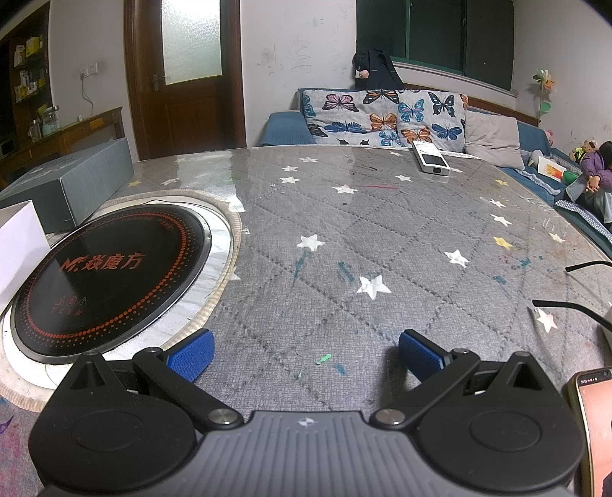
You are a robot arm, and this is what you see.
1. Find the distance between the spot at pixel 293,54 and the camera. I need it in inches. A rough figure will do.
approx. 60 inches
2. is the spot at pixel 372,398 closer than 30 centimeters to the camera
yes
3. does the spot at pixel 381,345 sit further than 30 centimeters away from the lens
no
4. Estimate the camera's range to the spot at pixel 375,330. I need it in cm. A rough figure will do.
approx. 16 centimeters
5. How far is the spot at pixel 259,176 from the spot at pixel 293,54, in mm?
approx. 1732 millimeters
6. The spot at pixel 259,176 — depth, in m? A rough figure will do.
approx. 0.36 meters
